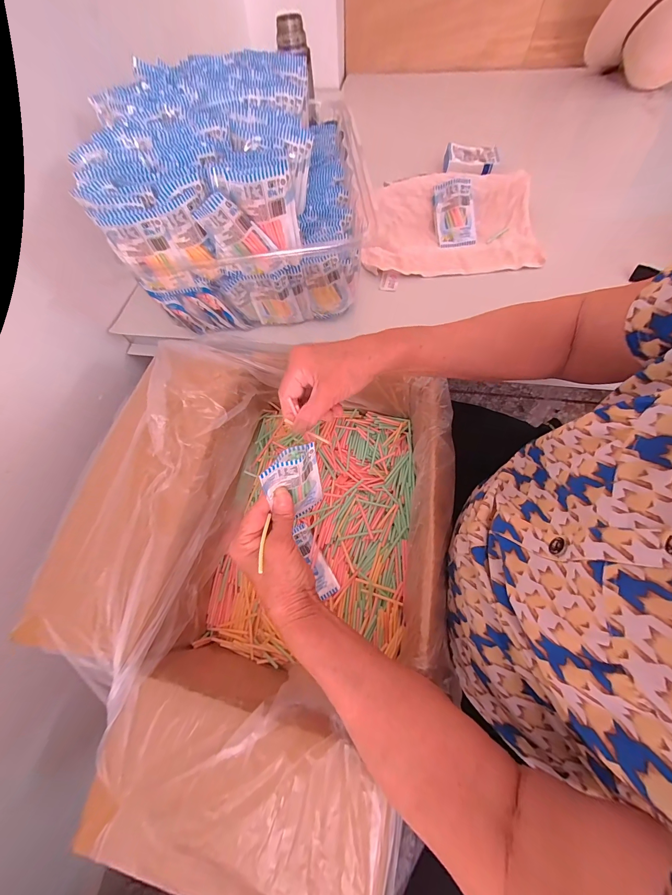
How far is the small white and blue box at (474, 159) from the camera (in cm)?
67.3
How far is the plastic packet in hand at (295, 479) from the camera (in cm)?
32.9
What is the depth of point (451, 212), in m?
0.55
